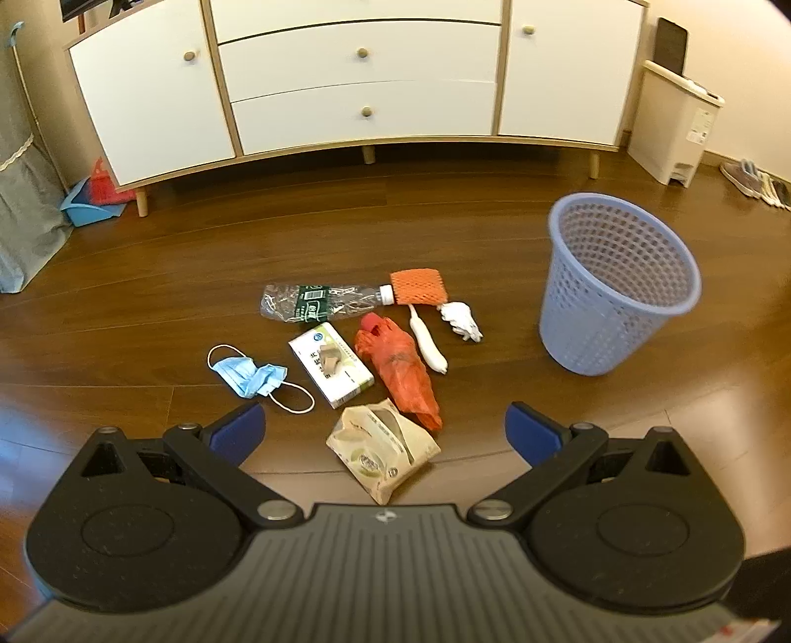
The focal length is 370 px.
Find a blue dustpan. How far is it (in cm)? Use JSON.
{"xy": [94, 203], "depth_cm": 89.2}
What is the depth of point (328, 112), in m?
0.73
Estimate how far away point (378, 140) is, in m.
0.80
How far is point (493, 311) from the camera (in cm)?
62.4
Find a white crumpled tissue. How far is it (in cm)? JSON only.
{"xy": [461, 320], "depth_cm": 57.2}
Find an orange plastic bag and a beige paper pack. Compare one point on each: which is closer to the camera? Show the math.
Orange plastic bag: pixel (401, 374), depth: about 48.2 cm
Beige paper pack: pixel (383, 453), depth: about 41.1 cm
Compare the depths: 41.1 < 48.2
Closer to the camera: beige paper pack
